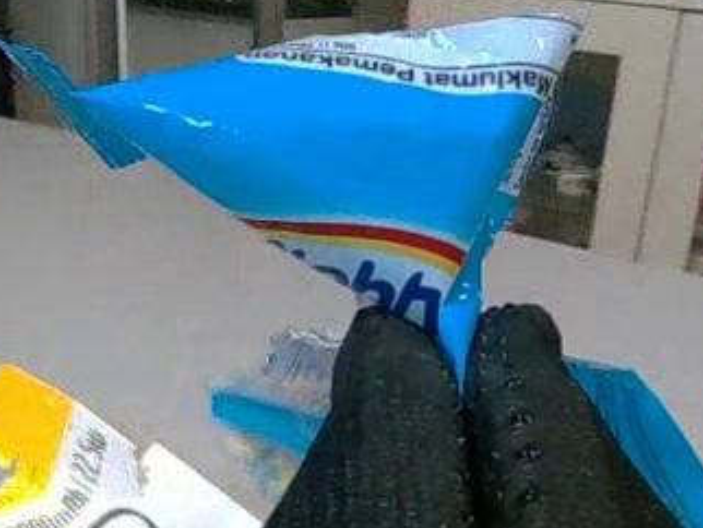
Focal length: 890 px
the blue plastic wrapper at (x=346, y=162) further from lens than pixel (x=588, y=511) Yes.
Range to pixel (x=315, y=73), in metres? Pixel (x=315, y=73) sits about 0.101 metres away.
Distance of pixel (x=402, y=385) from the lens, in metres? 0.085 metres or so.
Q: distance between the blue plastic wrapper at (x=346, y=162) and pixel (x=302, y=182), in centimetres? Looks like 0.5 centimetres.
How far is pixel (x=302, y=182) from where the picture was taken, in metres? 0.100 metres or so.
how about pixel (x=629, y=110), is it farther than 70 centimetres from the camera Yes.
